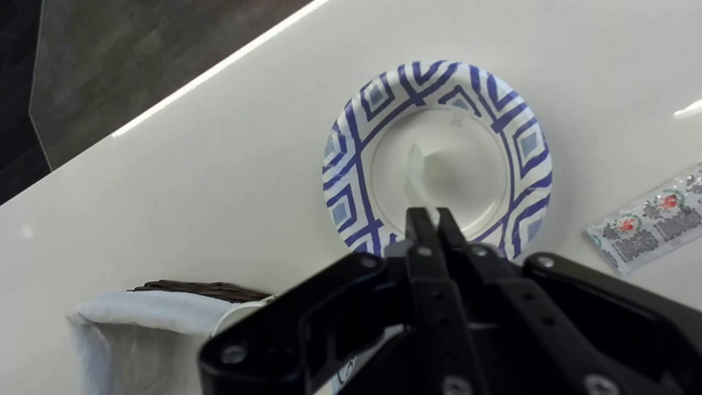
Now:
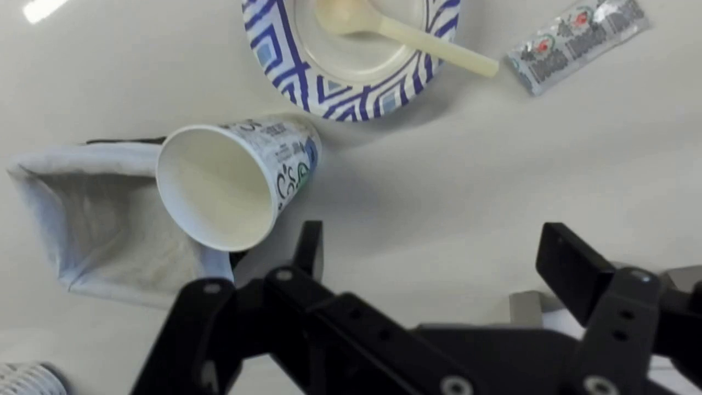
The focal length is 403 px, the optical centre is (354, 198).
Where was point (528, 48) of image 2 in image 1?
[611, 226]
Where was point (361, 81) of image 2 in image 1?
hidden
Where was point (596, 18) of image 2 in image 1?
[688, 203]
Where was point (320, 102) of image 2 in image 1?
hidden
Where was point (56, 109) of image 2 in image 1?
[122, 246]
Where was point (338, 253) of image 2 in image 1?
out of view
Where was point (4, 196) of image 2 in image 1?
[56, 323]
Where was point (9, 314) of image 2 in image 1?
out of view
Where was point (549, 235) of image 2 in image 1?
on the gripper
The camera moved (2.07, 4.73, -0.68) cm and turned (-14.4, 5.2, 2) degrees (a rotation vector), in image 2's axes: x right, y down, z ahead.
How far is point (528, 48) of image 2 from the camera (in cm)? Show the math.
In image 1: (611, 226)
Lens distortion: small
Without the rotation = (611, 226) rotated by (14.4, -5.2, -2) degrees = (565, 117)
Shift in y = 117 - 48 = 69 px
Pixels from centre = 117 - 198 = -81 px
Depth = (focal length · move down - pixels from centre · move ahead) / shift = (403 · 4.73 - (-81) · (-0.68)) / 69 = (1906.19 - 55.08) / 69 = 1851.11 / 69 = 26.8 cm
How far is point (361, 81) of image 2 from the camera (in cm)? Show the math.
In image 1: hidden, so can't triangulate
Depth ≈ 30.3 cm
